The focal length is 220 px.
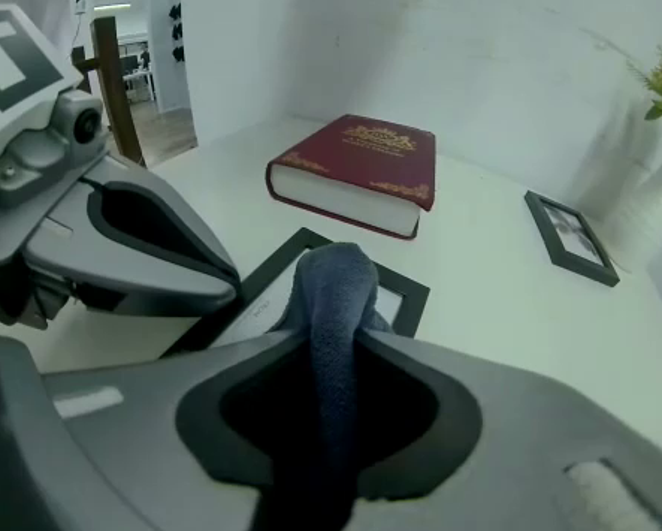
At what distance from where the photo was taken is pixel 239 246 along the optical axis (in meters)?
0.19

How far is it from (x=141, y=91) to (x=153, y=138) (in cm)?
256.5

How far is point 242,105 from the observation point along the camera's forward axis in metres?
0.49

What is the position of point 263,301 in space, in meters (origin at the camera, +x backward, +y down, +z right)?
(-0.146, 0.024, -0.044)

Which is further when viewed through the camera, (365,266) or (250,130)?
(250,130)

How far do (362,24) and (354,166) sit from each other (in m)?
0.33

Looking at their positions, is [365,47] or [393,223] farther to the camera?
[365,47]

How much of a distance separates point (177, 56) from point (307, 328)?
4.91 m

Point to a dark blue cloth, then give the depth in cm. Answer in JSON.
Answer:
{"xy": [335, 284], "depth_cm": 11.4}

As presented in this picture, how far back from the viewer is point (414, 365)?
77 mm

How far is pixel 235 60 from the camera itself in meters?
0.40

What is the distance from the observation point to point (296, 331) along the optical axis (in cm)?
10.6

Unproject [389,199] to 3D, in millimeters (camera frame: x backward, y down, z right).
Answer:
(-183, -55, 50)

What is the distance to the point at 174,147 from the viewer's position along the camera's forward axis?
2021 millimetres

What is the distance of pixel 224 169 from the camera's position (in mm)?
268

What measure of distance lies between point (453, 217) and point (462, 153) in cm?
20.3

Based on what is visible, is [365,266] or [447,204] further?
[447,204]

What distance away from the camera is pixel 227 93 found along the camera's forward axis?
0.48 m
